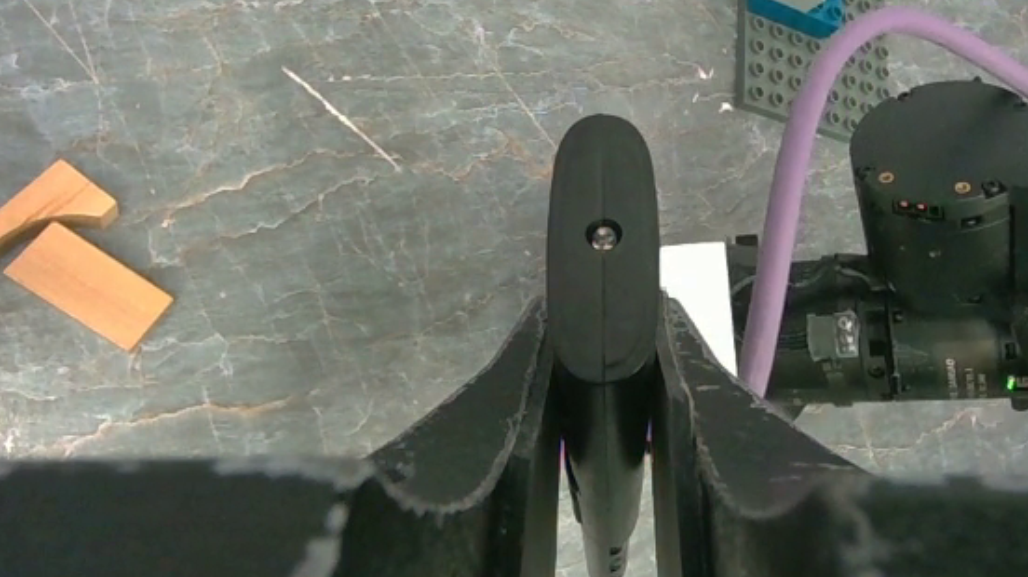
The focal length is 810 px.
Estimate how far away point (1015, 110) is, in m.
0.236
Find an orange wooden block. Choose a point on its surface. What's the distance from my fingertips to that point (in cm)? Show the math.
Where the fingertips would meet: pixel (607, 320), depth: about 14.9 cm
Orange wooden block: pixel (62, 268), depth: about 28.9 cm
Forward = object depth - fingertip depth = 28.9 - 14.9 = 14.0 cm
Right of the fingertips: about -20.0 cm
Down from the fingertips: about 0.0 cm
Total distance = sqrt(forward^2 + right^2 + down^2) = sqrt(14.0^2 + (-20.0)^2 + 0.0^2) = 24.4 cm
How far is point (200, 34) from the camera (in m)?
0.354
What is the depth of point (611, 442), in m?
0.113
